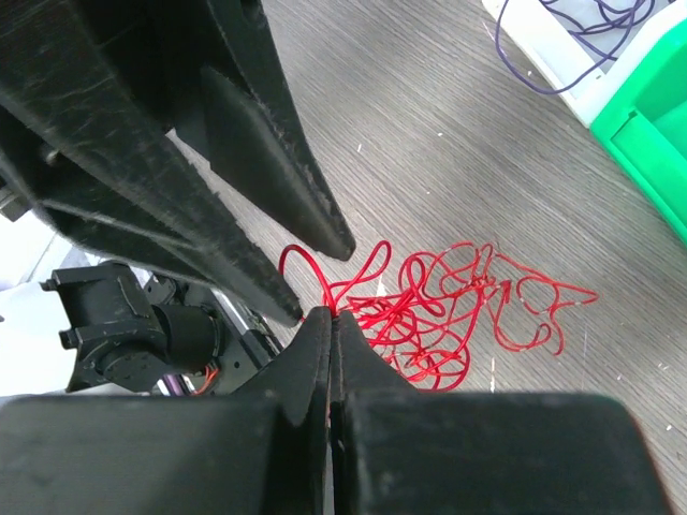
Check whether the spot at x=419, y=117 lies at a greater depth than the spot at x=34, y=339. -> yes
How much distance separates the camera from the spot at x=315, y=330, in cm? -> 11.9 centimeters
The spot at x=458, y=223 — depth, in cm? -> 33.8 centimeters
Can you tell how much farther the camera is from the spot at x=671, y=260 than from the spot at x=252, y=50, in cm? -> 15.2 centimeters
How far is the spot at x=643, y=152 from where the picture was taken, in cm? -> 25.0 centimeters
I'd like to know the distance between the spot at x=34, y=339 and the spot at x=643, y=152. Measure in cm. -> 37.5 centimeters
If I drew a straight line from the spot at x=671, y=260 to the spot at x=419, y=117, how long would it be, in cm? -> 19.8 centimeters
